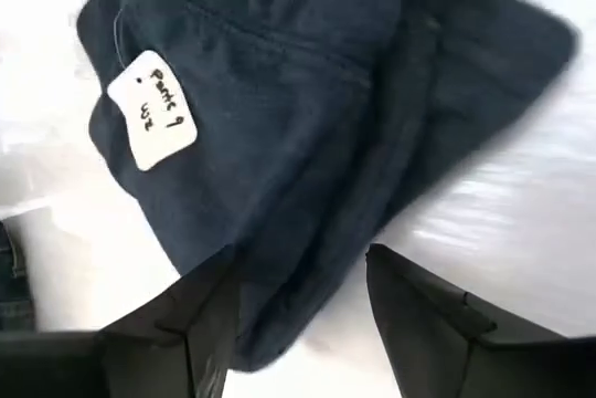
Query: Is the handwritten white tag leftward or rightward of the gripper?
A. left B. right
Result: A. left
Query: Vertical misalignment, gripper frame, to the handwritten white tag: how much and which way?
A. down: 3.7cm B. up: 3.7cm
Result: B. up: 3.7cm
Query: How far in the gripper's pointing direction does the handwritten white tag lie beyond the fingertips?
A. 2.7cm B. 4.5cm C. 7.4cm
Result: C. 7.4cm
